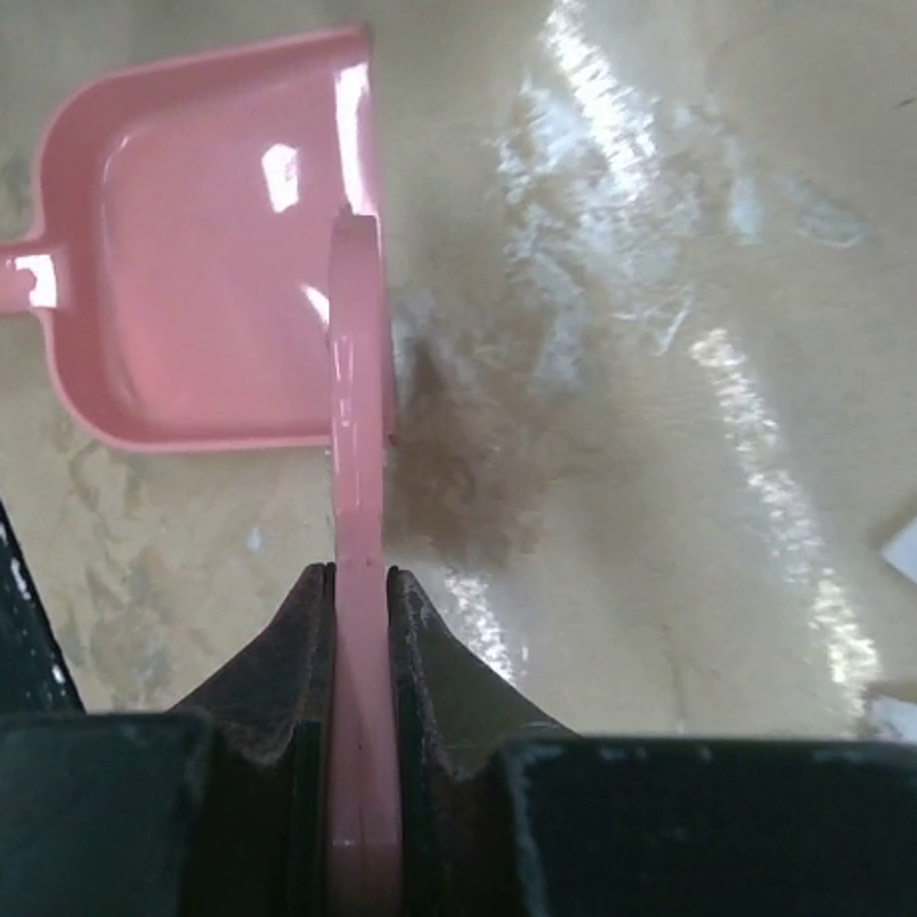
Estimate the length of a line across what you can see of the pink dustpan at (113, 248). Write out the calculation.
True size ≈ 14.3 cm
Endpoints: (106, 77), (122, 447)
Size in the image = √((122 − 106)² + (447 − 77)²) = 370 px
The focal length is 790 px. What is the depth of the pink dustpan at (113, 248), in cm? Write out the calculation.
Distance from the camera = focal length × true size / size in the image = 790 × 14.3 / 370 = 30.5 cm
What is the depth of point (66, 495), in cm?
33.3
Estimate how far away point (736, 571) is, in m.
0.25
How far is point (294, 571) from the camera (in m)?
0.30
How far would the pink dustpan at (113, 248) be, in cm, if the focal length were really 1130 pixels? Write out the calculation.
Distance from the camera = focal length × true size / size in the image = 1130 × 14.3 / 370 = 43.7 cm
